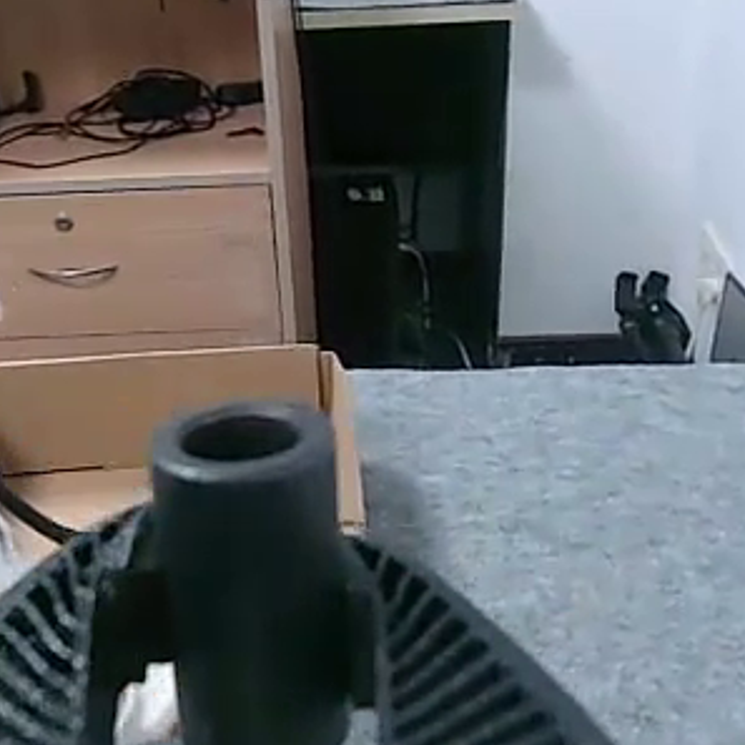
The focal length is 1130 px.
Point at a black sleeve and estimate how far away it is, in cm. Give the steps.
Location: (244, 583)
Edges: (169, 607), (359, 573)
Apparent size = √((359 − 169)² + (607 − 573)²) = 193 px
True size ≈ 2.1 cm
Distance from the camera = focal length × true size ÷ apparent size = 1130 × 2.1 ÷ 193 = 12.3 cm
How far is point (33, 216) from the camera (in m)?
1.226
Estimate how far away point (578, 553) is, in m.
0.498
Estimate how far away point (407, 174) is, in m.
1.590
